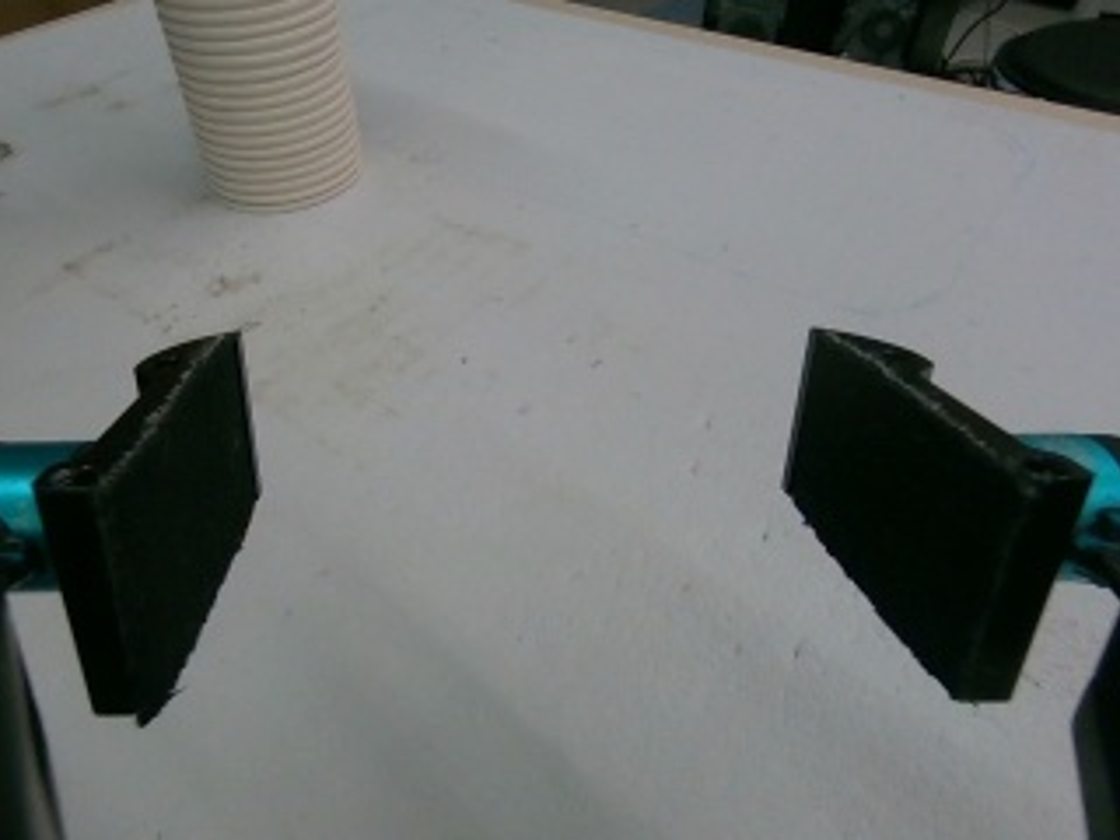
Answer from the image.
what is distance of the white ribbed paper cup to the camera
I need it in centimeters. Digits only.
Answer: 30.3
